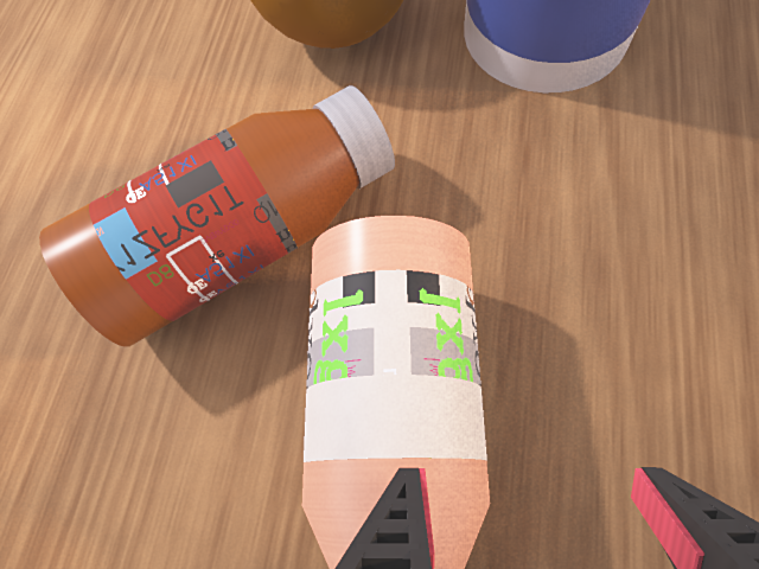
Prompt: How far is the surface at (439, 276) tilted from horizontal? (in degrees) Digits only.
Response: 34

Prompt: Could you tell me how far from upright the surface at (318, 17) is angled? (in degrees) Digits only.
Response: 0

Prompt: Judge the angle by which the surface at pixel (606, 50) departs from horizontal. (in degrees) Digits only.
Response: 89

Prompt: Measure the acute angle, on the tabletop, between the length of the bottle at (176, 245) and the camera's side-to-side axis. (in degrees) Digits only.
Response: 32

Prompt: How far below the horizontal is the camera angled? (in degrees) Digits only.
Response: 68

